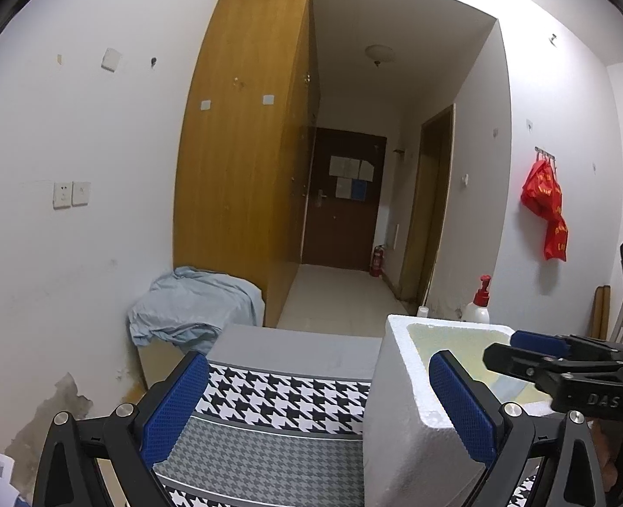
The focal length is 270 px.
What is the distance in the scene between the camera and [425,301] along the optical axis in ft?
7.121

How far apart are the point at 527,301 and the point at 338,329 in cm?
148.6

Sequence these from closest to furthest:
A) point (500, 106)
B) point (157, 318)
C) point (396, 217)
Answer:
point (157, 318) → point (500, 106) → point (396, 217)

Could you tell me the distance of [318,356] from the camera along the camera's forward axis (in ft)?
1.533

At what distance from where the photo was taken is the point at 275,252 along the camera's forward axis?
5.427 ft

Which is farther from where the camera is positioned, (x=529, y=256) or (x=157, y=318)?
(x=529, y=256)

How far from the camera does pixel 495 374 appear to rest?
246 mm

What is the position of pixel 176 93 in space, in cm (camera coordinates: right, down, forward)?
(-72.2, -87.3, 111.4)

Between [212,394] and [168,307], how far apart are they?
0.885 meters

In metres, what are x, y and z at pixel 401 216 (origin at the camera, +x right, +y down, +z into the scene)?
(1.107, -0.469, 3.151)

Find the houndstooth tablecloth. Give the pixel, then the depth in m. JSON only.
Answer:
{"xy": [273, 407], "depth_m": 0.325}

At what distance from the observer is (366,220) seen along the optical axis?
385.5 cm

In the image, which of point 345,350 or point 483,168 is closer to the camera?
point 345,350

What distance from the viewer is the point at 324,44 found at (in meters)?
2.009

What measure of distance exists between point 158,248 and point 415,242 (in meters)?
2.451

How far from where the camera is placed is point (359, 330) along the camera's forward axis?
7.062ft

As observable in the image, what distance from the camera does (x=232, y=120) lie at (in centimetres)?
126.4

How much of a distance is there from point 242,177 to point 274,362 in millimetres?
1111
